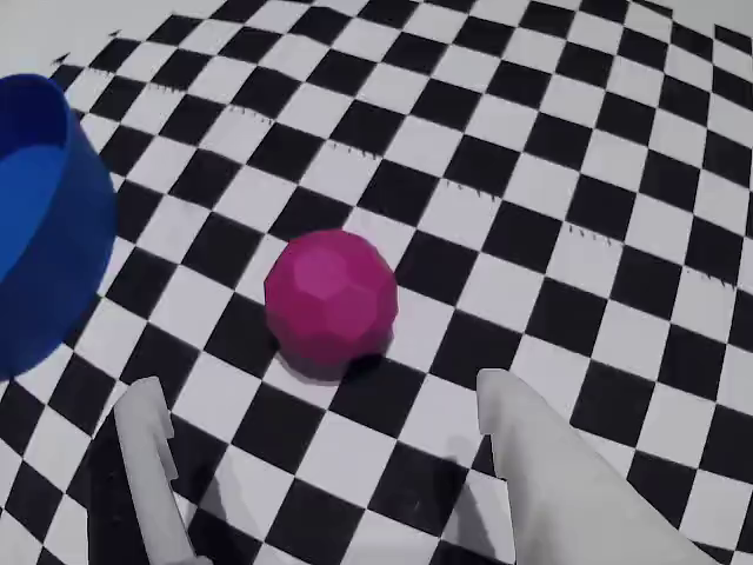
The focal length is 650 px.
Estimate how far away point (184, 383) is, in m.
0.168
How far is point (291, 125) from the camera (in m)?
0.208
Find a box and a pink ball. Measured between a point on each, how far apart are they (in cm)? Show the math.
Box: pixel (48, 224), depth ≈ 14.8 cm
Pink ball: pixel (331, 303), depth ≈ 14.7 cm
Offset in the image plane ≈ 8.4 cm
Depth offset = 14.8 - 14.7 = 0.1 cm
Straight-line distance = √(offset in the image plane² + depth offset²) = √(8.4² + 0.1²) = 8.4 cm
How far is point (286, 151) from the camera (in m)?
0.203
